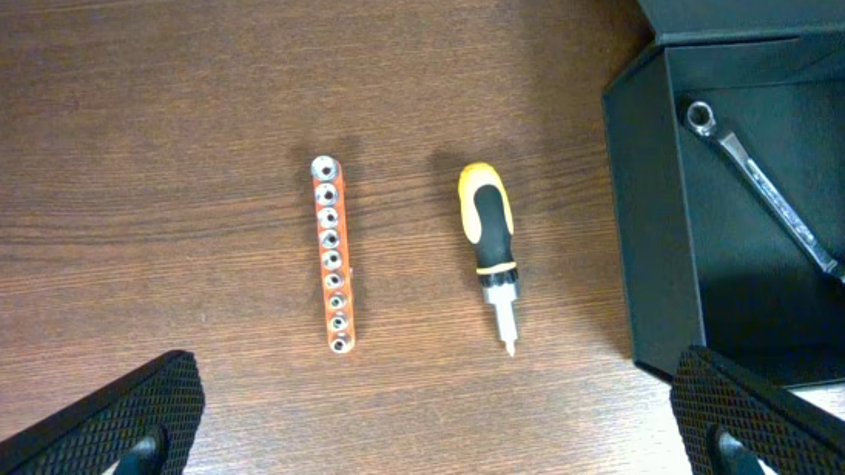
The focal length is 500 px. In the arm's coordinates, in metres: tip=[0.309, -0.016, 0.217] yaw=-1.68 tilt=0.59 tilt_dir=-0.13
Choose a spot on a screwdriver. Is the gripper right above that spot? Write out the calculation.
Screwdriver: at (486, 210)
Going straight down, the gripper lands at: (431, 299)
Offset right in the picture ~ 0.031 m
Offset up in the picture ~ 0.055 m
Picture right, in the arm's axes = (cos(yaw), sin(yaw)) = (cos(-1.68), sin(-1.68)) = (-0.109, -0.994)
Picture up, in the arm's axes = (-sin(yaw), cos(yaw)) = (0.994, -0.109)
Move = offset right * picture right + offset up * picture up = 0.031 * (-0.109, -0.994) + 0.055 * (0.994, -0.109) = (0.051, -0.037) m
Target = tip + move = (0.309, -0.016) + (0.051, -0.037) = (0.360, -0.053) m
Distance to move = sqrt(0.051**2 + (-0.037)**2) = 0.063 m
Lined up (within 0.02 m)? 0.063 >= 0.02, so no
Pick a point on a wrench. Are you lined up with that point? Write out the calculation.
Wrench: at (702, 122)
Going straight down, the gripper lands at: (431, 299)
Offset right in the picture ~ 0.180 m
Offset up in the picture ~ 0.119 m
Picture right, in the arm's axes = (cos(yaw), sin(yaw)) = (cos(-1.68), sin(-1.68)) = (-0.109, -0.994)
Picture up, in the arm's axes = (-sin(yaw), cos(yaw)) = (0.994, -0.109)
Move = offset right * picture right + offset up * picture up = 0.180 * (-0.109, -0.994) + 0.119 * (0.994, -0.109) = (0.099, -0.192) m
Target = tip + move = (0.309, -0.016) + (0.099, -0.192) = (0.408, -0.208) m
Distance to move = sqrt(0.099**2 + (-0.192)**2) = 0.216 m
Lined up (within 0.02 m)? 0.216 >= 0.02, so no
